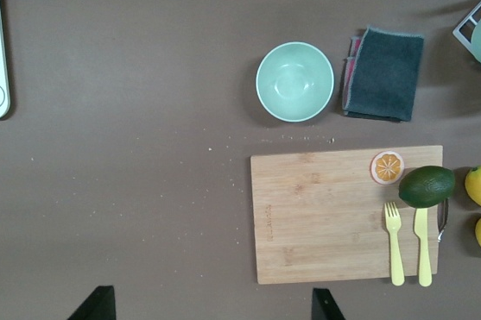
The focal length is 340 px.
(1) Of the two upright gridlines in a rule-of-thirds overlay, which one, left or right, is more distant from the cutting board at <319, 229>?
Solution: Left.
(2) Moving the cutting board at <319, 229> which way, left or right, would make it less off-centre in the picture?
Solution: Left.
